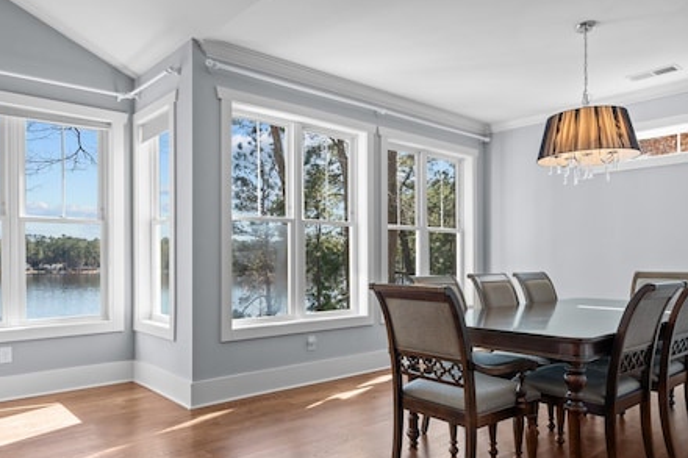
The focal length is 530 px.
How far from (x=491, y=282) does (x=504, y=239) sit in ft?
7.56

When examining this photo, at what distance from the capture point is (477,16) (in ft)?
11.7

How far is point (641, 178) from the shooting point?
16.4ft

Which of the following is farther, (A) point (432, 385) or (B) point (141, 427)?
(B) point (141, 427)

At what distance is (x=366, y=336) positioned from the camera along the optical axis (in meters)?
4.88

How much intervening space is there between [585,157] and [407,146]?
2.33m

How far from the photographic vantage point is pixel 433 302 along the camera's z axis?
2195mm

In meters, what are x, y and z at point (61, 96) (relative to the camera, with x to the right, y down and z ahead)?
(-2.22, -1.04, 4.22)

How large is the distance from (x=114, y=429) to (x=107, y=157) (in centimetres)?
233

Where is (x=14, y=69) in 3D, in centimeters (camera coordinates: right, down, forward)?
(-245, -118, 399)

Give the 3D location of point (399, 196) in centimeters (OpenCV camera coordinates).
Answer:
(56, -33, 542)

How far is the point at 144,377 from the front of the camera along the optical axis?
429 centimetres

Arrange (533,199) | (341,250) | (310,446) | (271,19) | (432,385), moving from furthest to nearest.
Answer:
(533,199)
(341,250)
(271,19)
(310,446)
(432,385)

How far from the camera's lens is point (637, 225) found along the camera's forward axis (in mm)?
5016

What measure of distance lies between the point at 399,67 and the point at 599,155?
5.97 feet

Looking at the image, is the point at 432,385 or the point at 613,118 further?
the point at 613,118

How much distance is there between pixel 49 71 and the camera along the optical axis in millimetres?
4151

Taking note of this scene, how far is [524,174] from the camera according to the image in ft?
19.4

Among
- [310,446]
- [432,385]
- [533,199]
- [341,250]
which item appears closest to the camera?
[432,385]

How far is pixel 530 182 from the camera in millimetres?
5851

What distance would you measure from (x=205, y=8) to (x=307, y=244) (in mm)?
2019

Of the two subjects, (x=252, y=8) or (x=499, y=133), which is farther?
(x=499, y=133)

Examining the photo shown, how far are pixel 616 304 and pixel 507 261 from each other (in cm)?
228
